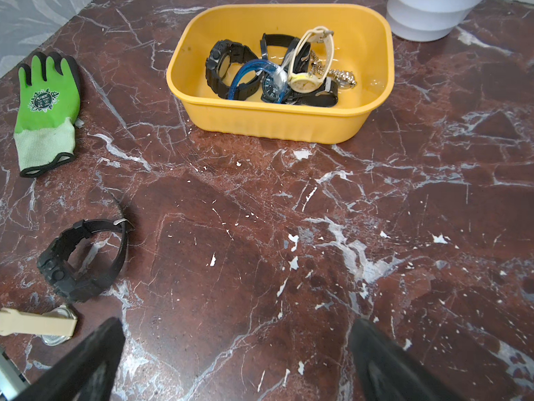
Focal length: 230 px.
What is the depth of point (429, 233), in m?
0.23
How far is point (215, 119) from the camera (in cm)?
27.6
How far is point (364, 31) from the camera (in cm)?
28.8
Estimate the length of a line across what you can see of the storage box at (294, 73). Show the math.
True size ≈ 24.3 cm
Opposite edges: (166, 73), (393, 73)
Apparent size = 393 − 166 = 227 px
